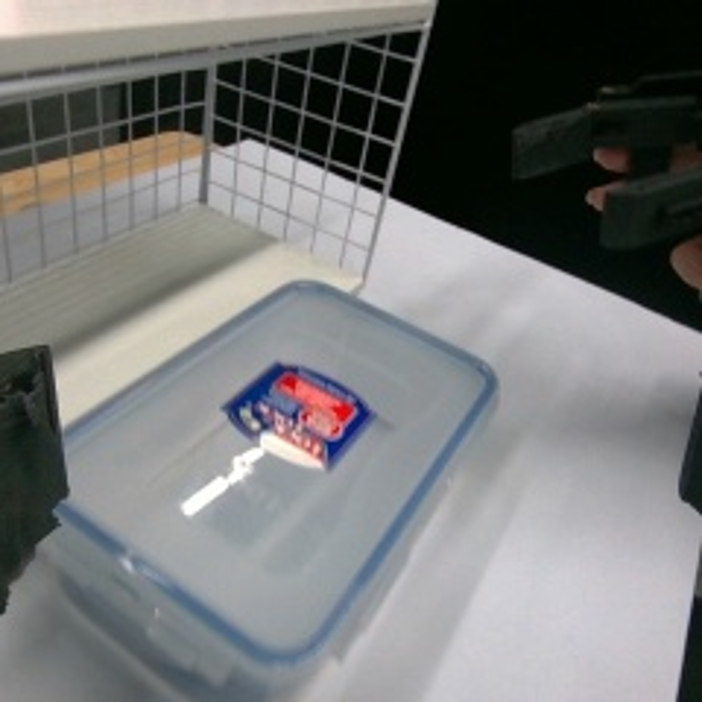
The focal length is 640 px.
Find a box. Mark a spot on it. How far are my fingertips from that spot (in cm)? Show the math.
Where the fingertips would meet: at (367, 393), depth ≈ 11.4 cm
Box: at (258, 466), depth ≈ 23.4 cm
Ahead = object depth - fingertip depth = 23.4 - 11.4 = 12.0 cm
Right of the fingertips ≈ -3.0 cm
Down from the fingertips ≈ 3.5 cm
Distance = √(ahead² + right² + down²) = √(12.0² + (-3.0)² + 3.5²) = 12.9 cm
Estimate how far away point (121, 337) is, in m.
0.362
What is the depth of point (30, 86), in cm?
16.5
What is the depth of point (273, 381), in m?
0.272
